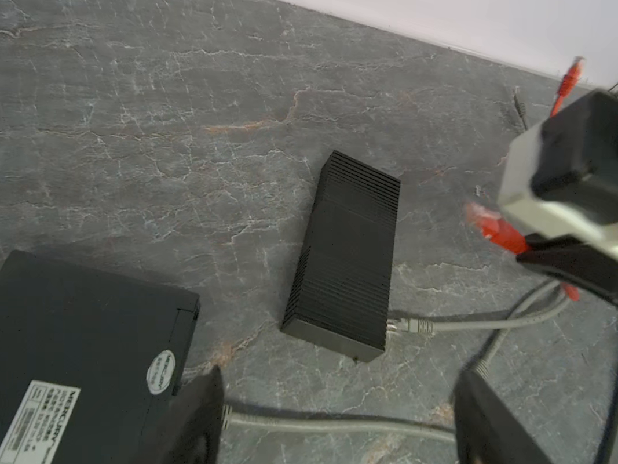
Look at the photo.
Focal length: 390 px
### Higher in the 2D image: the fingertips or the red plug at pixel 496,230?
The red plug at pixel 496,230.

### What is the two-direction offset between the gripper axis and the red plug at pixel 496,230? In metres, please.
Right 0.097 metres and down 0.039 metres.

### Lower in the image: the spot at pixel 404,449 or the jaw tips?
The spot at pixel 404,449.

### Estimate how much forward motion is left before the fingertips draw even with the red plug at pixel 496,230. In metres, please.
Roughly 0.124 metres.

